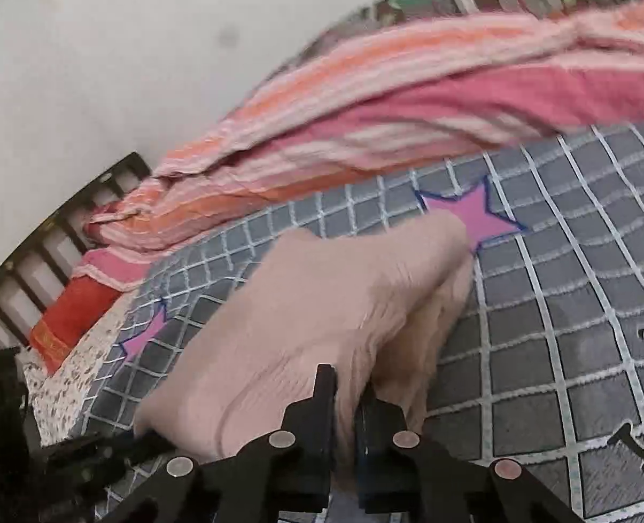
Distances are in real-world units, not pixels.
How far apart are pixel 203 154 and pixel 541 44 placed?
56.9cm

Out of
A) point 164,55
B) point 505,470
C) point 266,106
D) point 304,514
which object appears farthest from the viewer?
point 164,55

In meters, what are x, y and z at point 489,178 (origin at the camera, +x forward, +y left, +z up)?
(0.302, -0.171, 0.089)

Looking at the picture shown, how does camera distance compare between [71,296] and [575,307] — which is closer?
[575,307]

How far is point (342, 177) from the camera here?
44.5cm

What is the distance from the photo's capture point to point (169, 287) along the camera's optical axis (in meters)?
0.518

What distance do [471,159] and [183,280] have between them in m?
0.455

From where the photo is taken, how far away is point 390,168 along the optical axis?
16.05 inches

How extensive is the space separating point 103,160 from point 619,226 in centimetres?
152.7

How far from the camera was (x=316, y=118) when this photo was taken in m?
0.419

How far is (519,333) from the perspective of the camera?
6.90 inches

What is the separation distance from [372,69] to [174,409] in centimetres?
40.7

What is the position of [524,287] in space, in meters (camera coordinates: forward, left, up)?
(0.204, -0.144, -0.016)

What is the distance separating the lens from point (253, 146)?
488 mm

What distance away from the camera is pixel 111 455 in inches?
5.51

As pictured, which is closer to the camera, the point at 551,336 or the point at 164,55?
the point at 551,336

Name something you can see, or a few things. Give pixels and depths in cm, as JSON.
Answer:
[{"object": "pink star", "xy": [472, 212], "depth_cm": 29.8}]

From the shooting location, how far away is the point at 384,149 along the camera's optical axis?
396mm
